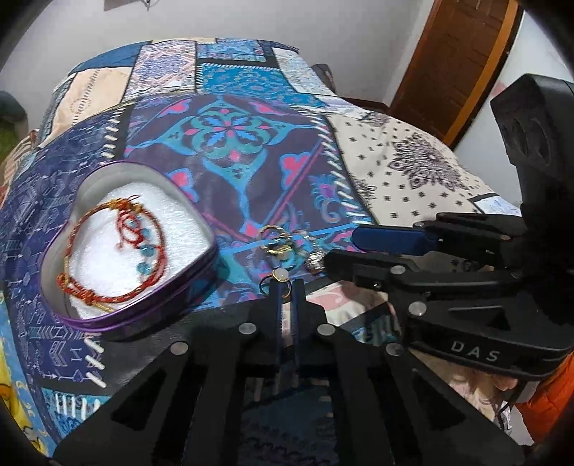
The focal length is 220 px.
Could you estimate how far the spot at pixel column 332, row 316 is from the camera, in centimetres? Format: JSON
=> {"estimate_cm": 11.8}
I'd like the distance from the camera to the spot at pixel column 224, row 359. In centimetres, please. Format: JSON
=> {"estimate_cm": 6.1}
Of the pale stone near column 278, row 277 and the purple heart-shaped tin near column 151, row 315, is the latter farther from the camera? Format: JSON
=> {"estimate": false}
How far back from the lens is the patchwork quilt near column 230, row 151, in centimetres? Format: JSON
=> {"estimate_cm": 15.9}
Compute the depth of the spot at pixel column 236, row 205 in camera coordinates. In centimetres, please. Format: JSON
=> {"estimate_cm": 15.0}
